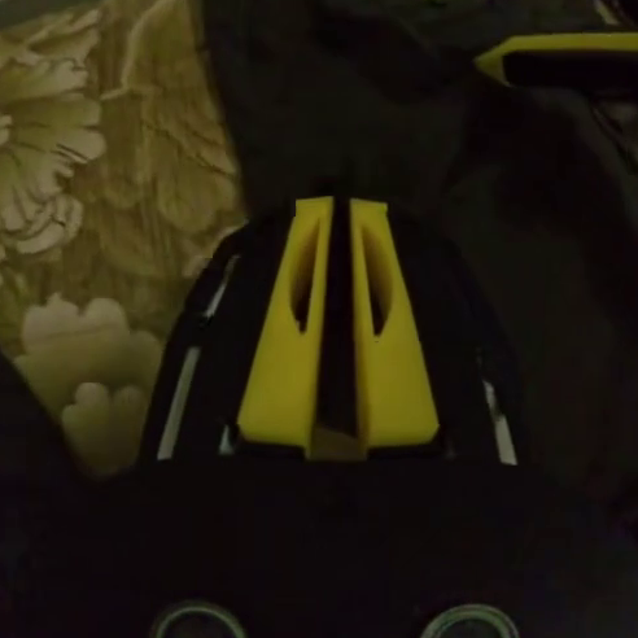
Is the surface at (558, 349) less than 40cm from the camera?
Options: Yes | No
Yes
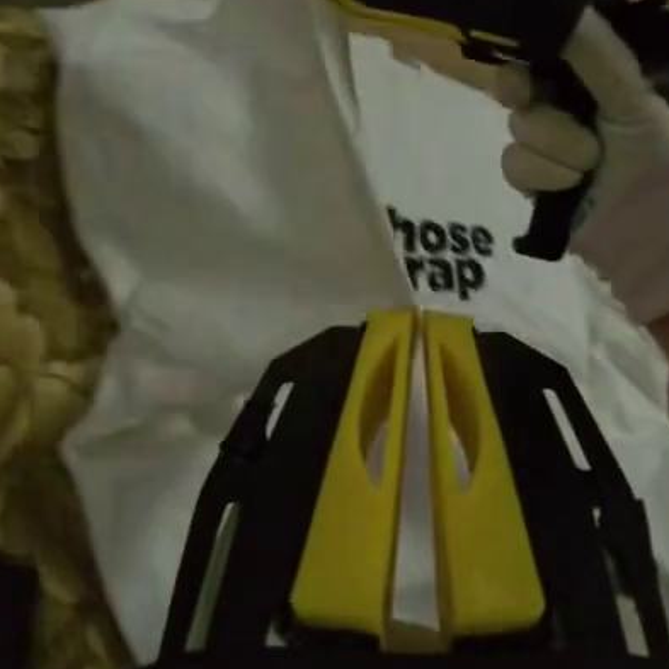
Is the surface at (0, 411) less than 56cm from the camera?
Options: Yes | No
Yes
